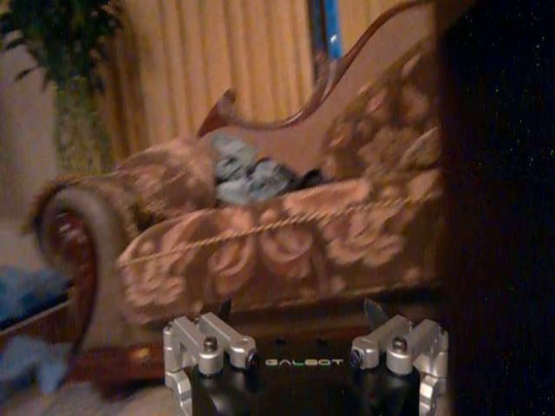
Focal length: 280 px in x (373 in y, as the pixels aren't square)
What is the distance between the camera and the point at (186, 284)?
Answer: 0.81 m
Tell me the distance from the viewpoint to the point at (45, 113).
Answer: 2.20 m
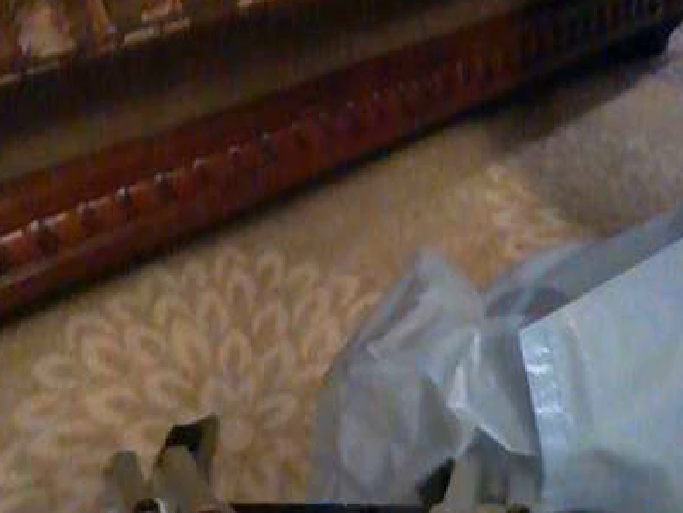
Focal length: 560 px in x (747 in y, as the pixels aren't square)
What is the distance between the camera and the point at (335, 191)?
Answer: 0.79 m
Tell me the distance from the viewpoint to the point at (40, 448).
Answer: 0.49 m
